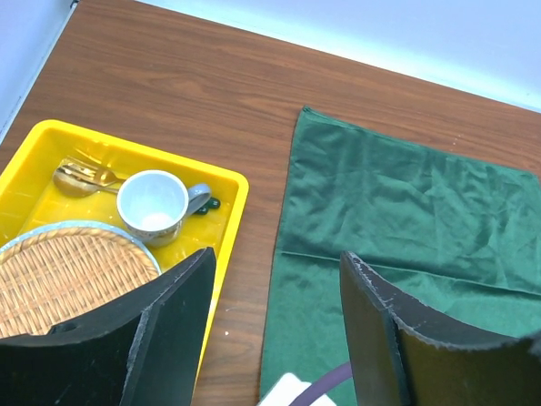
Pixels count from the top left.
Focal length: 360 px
Gripper needs to go left or right to reach the utensil at (70,185)?

left

Tell me the sideways distance I'd have to cover to line up with the brown woven disc.

left: 0.232 meters

In this picture, how far from the camera is the brown woven disc?

about 0.358 meters

By how much, and which way, is the yellow plastic tray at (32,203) off to the side of the gripper?

left: 0.289 meters

Along the gripper's pointing direction, how far is the fingertip plane from the utensil at (70,185)?

about 0.211 meters

